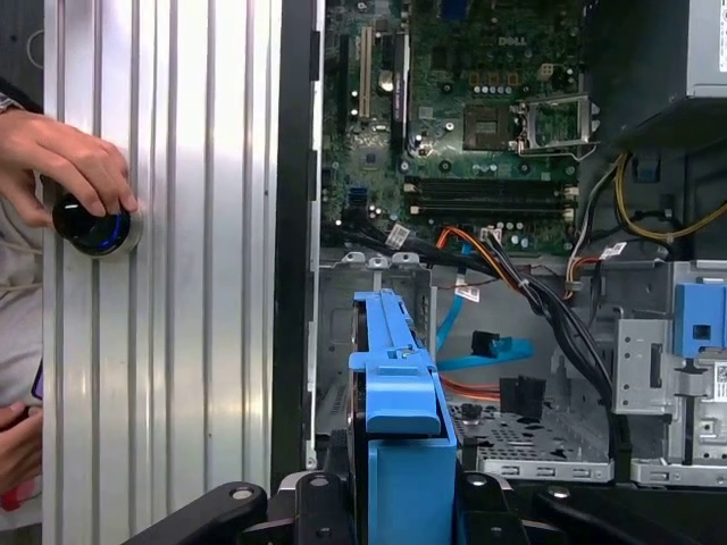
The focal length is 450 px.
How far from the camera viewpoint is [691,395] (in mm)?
276

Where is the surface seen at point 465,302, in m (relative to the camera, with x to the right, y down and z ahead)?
(0.102, 0.024, 0.439)

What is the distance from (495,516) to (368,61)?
41.1cm

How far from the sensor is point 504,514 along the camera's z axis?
97 mm

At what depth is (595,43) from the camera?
1.342ft

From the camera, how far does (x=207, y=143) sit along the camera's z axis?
46.0 cm

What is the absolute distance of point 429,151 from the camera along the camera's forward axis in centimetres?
42.9

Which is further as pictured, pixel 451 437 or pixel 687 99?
pixel 687 99

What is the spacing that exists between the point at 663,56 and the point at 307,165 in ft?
0.842

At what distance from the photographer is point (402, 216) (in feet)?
1.404

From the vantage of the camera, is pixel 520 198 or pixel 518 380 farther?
pixel 520 198

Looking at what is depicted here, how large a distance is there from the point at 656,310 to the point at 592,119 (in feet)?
0.630

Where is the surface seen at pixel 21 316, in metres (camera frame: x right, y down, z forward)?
(-0.517, 0.059, 0.678)

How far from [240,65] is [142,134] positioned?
124 mm

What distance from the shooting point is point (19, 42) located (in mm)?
1335

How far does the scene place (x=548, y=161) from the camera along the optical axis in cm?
42.4

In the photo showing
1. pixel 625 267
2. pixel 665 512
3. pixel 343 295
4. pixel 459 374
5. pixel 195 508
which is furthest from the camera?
pixel 343 295

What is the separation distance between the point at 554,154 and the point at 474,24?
0.483 feet

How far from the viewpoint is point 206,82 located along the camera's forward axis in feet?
1.509

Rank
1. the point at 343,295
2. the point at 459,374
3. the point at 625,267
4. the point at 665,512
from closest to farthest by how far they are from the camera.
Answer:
the point at 665,512 < the point at 625,267 < the point at 459,374 < the point at 343,295

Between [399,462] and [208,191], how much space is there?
41.3 cm

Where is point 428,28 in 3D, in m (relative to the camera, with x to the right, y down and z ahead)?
(0.065, -0.238, 0.429)
